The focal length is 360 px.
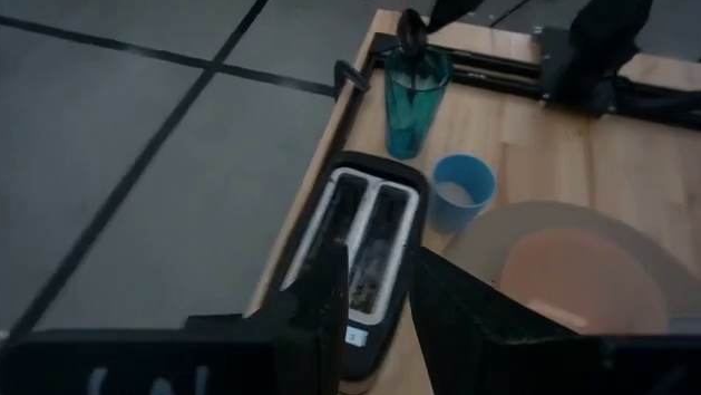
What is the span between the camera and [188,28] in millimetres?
2128

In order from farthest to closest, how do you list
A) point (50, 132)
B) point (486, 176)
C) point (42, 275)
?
point (50, 132) > point (42, 275) > point (486, 176)

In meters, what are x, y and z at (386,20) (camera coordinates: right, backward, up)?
(0.077, -0.772, 0.378)

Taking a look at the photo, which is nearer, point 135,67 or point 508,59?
point 508,59

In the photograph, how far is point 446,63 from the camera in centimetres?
47.5

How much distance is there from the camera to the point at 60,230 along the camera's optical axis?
4.726ft

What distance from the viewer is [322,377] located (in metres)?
0.059

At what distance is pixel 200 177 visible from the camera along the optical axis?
1.572m

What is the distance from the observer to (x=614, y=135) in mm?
609

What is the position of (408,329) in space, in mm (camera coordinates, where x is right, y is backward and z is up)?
(72, -446, -164)

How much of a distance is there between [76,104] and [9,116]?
0.302 m

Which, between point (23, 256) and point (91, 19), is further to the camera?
point (91, 19)

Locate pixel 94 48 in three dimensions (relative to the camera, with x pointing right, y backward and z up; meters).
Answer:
(-1.445, -2.026, 0.839)

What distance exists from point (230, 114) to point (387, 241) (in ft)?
5.330

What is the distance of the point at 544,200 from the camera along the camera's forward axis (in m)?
0.543

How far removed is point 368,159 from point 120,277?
1335 millimetres

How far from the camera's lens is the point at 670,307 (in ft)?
1.496

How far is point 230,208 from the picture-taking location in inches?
58.68

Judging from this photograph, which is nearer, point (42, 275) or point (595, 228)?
point (595, 228)

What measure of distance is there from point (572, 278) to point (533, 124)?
286mm

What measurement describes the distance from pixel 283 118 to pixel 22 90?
1371mm

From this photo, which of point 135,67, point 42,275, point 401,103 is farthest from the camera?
point 135,67

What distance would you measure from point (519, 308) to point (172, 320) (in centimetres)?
141.2
